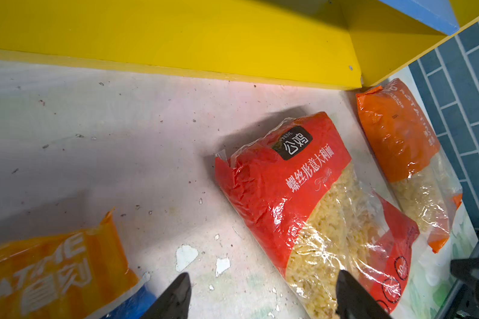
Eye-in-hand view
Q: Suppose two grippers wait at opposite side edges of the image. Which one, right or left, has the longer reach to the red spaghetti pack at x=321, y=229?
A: left
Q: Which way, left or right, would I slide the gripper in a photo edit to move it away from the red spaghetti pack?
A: left
